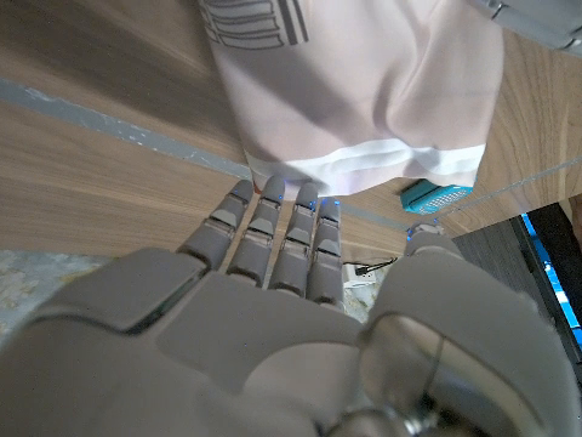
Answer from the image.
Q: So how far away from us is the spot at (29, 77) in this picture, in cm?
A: 16.3cm
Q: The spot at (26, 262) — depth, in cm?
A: 34.8cm
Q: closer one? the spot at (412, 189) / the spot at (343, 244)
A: the spot at (412, 189)
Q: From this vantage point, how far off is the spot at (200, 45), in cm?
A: 15.8cm
